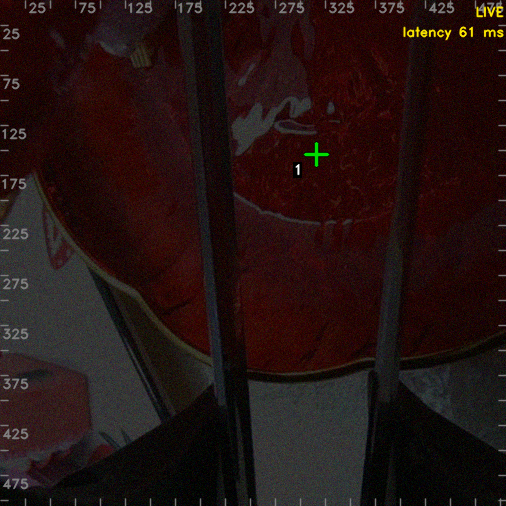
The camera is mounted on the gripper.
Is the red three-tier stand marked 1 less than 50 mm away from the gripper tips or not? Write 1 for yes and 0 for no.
0
